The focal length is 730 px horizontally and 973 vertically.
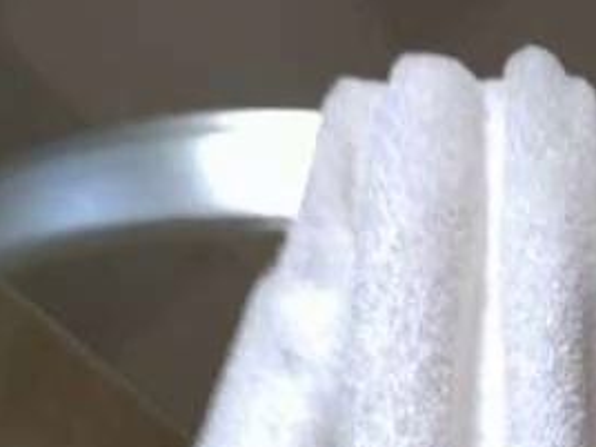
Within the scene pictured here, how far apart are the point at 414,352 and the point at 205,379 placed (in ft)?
2.884

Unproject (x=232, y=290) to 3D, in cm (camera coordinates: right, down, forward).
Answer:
(-8.1, 6.6, 97.4)

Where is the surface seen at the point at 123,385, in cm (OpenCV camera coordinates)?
(-24.6, 17.7, 109.9)

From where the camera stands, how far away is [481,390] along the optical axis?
21.5cm

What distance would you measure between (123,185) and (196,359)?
2.222ft

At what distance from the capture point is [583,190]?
27.1 centimetres

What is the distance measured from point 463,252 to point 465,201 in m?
0.026

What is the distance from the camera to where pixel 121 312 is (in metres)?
1.023

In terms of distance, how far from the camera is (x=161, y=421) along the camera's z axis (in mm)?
1124

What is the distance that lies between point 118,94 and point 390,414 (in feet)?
2.231

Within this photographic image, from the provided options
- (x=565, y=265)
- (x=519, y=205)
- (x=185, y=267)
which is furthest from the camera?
(x=185, y=267)

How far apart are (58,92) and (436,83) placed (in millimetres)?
609

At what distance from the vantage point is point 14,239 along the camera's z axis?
1.360ft

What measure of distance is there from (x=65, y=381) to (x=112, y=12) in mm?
436

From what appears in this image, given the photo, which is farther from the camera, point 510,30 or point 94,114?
point 94,114

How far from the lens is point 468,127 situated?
0.311m

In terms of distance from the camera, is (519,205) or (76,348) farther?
(76,348)

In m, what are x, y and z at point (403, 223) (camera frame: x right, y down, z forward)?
(0.038, 0.000, 0.258)

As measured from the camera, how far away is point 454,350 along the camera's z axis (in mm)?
223

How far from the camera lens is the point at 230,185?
370 mm

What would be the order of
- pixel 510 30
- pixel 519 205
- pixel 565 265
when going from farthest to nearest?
1. pixel 510 30
2. pixel 519 205
3. pixel 565 265

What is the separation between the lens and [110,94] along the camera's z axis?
2.732 feet
